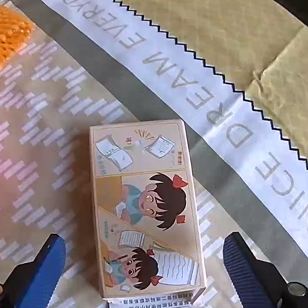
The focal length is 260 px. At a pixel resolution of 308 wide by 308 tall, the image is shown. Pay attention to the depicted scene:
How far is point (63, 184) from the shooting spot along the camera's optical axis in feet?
0.49

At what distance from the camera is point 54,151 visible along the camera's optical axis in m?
0.16

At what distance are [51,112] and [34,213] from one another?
0.228 feet

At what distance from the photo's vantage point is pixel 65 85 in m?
0.17

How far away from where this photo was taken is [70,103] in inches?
6.62

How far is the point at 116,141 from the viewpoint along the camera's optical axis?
0.484ft

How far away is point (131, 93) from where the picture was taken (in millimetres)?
174

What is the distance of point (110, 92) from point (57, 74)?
46 millimetres

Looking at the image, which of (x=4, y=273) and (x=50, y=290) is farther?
(x=4, y=273)

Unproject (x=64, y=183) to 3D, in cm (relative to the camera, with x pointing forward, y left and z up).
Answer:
(14.9, 5.4, -1.8)

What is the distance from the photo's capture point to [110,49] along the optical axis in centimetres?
18.7

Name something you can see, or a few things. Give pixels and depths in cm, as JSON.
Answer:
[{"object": "cartoon box", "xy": [147, 207], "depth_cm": 13.3}]

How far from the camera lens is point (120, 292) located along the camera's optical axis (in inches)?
4.68

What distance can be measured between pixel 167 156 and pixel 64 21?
0.16 meters

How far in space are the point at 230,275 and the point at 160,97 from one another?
12.1 centimetres

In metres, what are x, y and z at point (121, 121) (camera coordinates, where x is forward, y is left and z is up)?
(0.166, 0.021, 0.021)

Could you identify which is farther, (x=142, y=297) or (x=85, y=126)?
(x=85, y=126)

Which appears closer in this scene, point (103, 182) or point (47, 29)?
point (103, 182)
